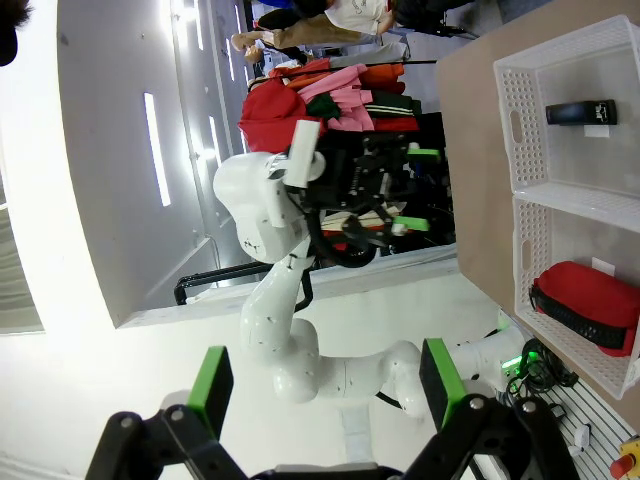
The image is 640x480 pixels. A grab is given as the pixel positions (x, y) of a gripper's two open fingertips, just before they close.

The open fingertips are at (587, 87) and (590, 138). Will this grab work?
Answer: Yes

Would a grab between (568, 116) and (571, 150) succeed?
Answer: No

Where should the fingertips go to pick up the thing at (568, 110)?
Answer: [[581, 95], [586, 131]]

